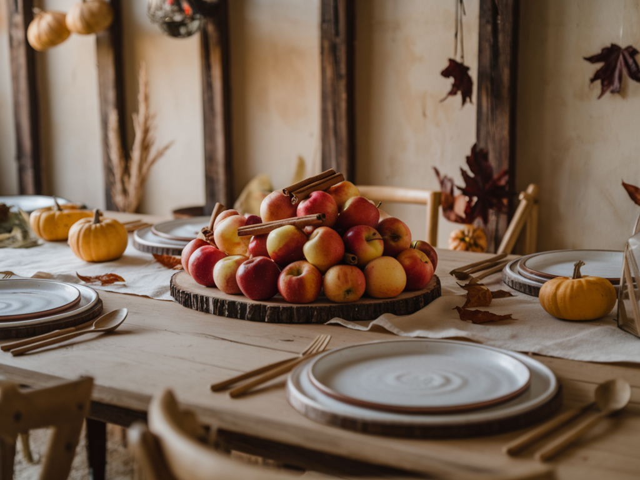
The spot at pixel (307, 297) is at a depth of 1.23 meters.
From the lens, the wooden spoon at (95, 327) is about 1.18 meters away.
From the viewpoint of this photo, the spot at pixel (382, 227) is 1.29 meters away.
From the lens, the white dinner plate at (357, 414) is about 0.91 meters away.
